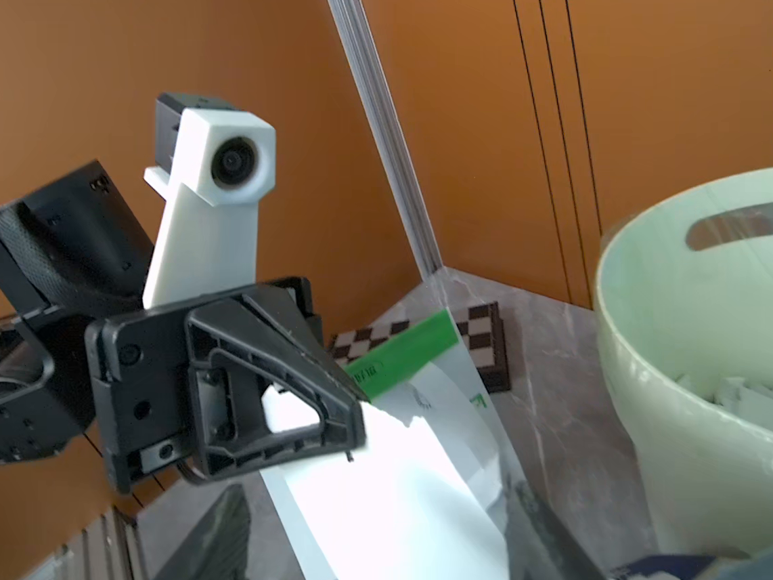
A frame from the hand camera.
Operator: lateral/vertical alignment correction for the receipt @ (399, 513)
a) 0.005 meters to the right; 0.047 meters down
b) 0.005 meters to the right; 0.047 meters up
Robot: a
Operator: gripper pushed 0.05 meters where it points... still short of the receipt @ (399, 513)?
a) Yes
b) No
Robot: b
